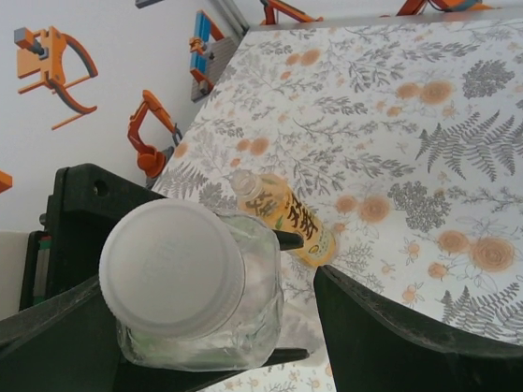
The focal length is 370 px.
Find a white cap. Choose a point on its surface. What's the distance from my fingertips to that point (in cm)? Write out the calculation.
Where the fingertips would meet: pixel (223, 270), depth ≈ 14.9 cm
White cap: pixel (172, 266), depth ≈ 7.9 cm
Forward = object depth - fingertip depth = 7.9 - 14.9 = -7.0 cm
Right of the fingertips ≈ -1.0 cm
Down from the fingertips ≈ -1.0 cm
Total distance = √(forward² + right² + down²) = √((-7.0)² + (-1.0)² + (-1.0)²) = 7.1 cm
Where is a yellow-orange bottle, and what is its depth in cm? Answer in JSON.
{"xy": [266, 196], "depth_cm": 38.9}
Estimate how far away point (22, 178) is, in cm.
71.2
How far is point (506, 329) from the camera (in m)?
0.373
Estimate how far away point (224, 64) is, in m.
0.939
